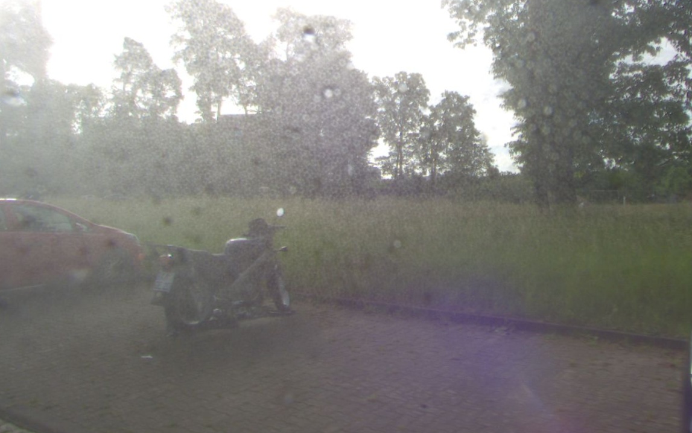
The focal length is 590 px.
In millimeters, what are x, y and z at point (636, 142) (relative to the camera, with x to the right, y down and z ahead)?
(13060, -3184, 25813)

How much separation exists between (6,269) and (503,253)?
7017 mm

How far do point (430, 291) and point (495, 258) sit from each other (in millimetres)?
1037

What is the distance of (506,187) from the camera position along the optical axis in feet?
248

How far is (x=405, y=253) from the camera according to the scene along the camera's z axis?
8.31m

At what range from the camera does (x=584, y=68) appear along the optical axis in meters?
21.4

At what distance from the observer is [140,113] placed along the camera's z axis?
7928 centimetres

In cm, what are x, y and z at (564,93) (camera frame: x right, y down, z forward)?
(756, -410, 1995)

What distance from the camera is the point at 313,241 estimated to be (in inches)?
379

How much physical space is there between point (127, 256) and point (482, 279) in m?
6.07

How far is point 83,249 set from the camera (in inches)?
375

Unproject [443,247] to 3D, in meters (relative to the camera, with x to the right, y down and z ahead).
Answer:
(1.45, 0.44, 8.75)

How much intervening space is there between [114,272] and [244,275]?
155 inches

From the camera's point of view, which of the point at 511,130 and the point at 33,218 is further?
the point at 511,130

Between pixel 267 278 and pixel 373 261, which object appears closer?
pixel 267 278

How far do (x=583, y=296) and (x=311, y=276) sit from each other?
12.9 ft

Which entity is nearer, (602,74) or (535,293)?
(535,293)

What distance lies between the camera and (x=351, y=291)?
8.26 meters

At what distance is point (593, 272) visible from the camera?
7.34 metres

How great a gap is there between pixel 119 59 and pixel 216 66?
118 feet

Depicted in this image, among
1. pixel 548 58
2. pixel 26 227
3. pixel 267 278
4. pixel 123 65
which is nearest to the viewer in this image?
pixel 267 278

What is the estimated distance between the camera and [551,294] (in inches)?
279

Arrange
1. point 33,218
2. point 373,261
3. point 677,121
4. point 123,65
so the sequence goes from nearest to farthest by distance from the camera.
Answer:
point 373,261 < point 33,218 < point 677,121 < point 123,65
